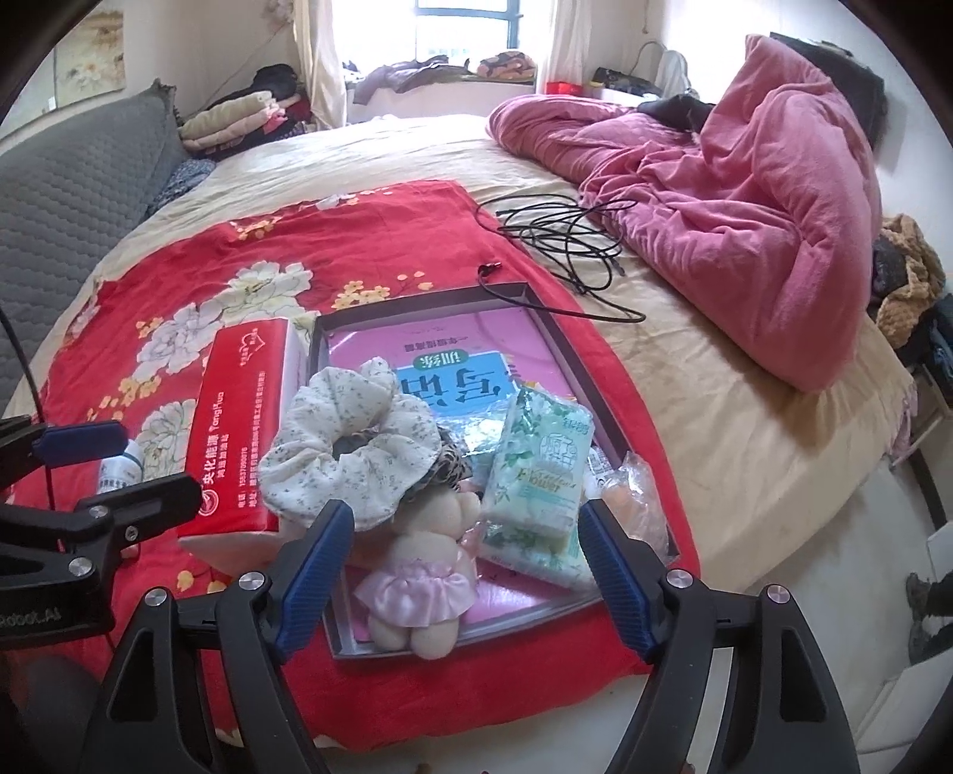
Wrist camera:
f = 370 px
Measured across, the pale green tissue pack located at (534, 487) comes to 0.05 m.
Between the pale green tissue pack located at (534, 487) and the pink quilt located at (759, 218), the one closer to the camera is the pale green tissue pack.
